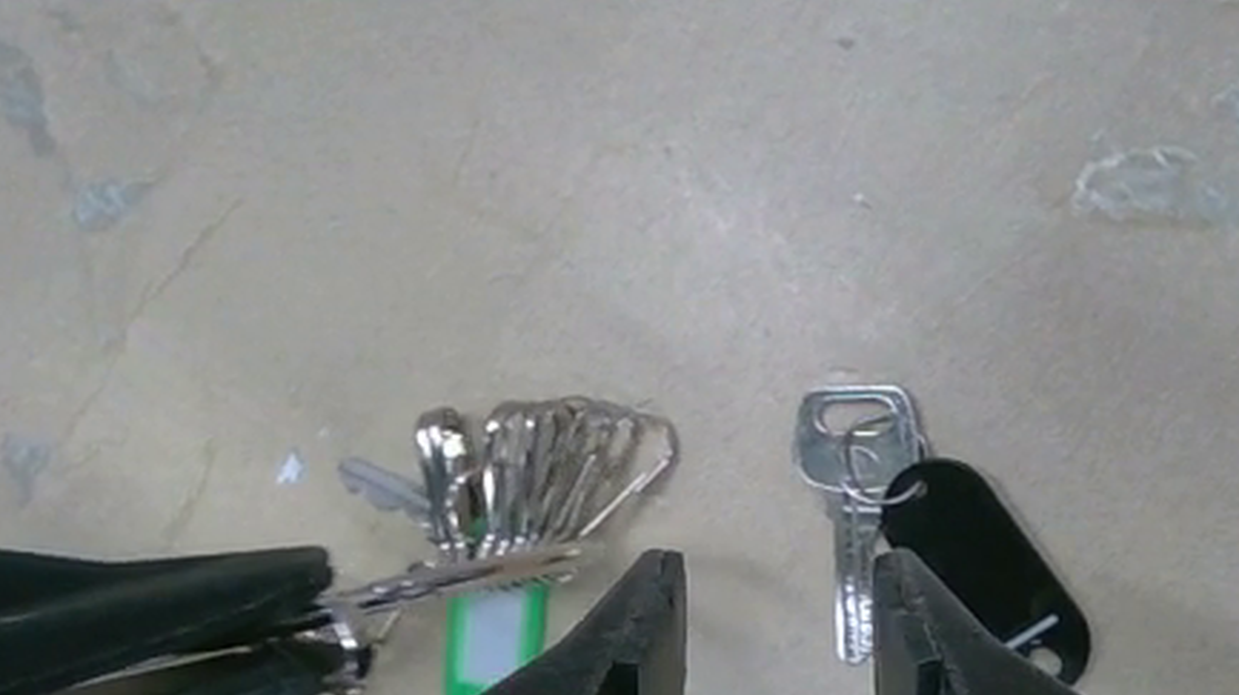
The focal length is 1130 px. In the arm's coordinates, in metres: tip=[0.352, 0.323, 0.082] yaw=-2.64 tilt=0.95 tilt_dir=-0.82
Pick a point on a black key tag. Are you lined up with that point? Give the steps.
Black key tag: pixel (948, 516)
Spot straight below the gripper: (893, 540)
Gap right in the image ~ 0.012 m
Gap up in the image ~ 0.005 m
Image right, in the arm's axes = (cos(yaw), sin(yaw)) = (cos(-2.64), sin(-2.64)) = (-0.877, -0.481)
Image up, in the arm's axes = (-sin(yaw), cos(yaw)) = (0.481, -0.877)
Move = gap right * image right + gap up * image up = 0.012 * (-0.877, -0.481) + 0.005 * (0.481, -0.877) = (-0.008, -0.010) m
Goal = tip + move = (0.352, 0.323) + (-0.008, -0.010) = (0.344, 0.313) m
Length of the move = sqrt((-0.008)**2 + (-0.010)**2) = 0.013 m
Lined up (within 0.02 m)? 0.013 < 0.02, so yes
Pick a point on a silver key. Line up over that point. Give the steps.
Silver key: pixel (859, 436)
Spot straight below the gripper: (893, 540)
Gap right in the image ~ -0.006 m
Gap up in the image ~ 0.019 m
Image right, in the arm's axes = (cos(yaw), sin(yaw)) = (cos(-2.64), sin(-2.64)) = (-0.877, -0.481)
Image up, in the arm's axes = (-sin(yaw), cos(yaw)) = (0.481, -0.877)
Move = gap right * image right + gap up * image up = -0.006 * (-0.877, -0.481) + 0.019 * (0.481, -0.877) = (0.014, -0.014) m
Goal = tip + move = (0.352, 0.323) + (0.014, -0.014) = (0.366, 0.309) m
Length of the move = sqrt(0.014**2 + (-0.014)**2) = 0.01980 m
Already lined up (within 0.02 m)? 0.01980 < 0.02, so yes
